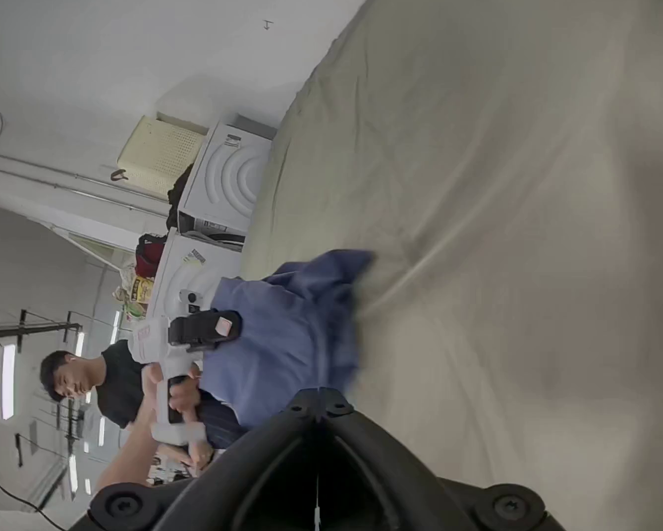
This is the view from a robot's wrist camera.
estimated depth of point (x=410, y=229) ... 215 mm.
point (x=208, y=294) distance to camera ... 1141 mm.
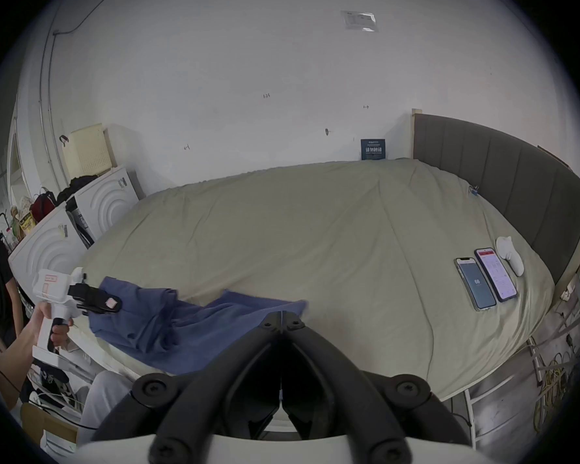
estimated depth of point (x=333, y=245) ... 433 mm.
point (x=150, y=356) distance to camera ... 202 mm.
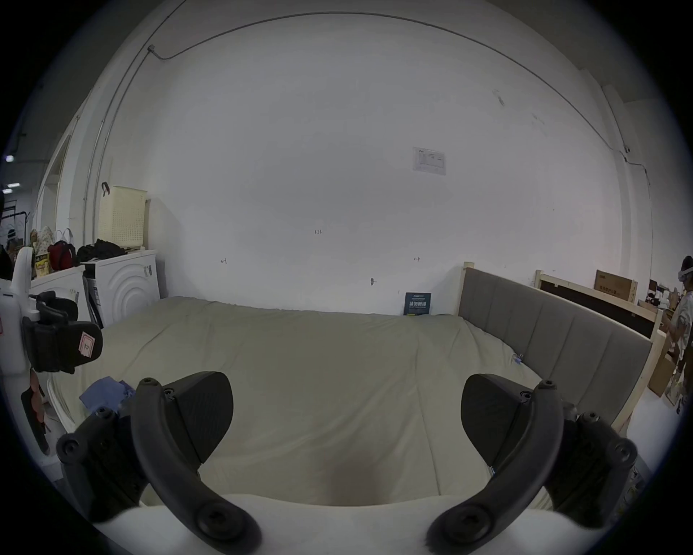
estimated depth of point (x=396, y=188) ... 1145 mm.
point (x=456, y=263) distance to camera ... 1226 mm.
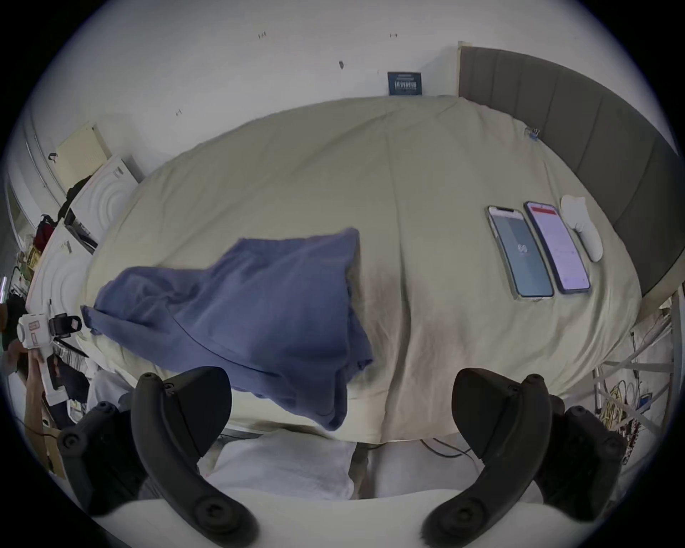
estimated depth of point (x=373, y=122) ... 430 mm.
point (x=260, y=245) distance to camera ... 256 mm.
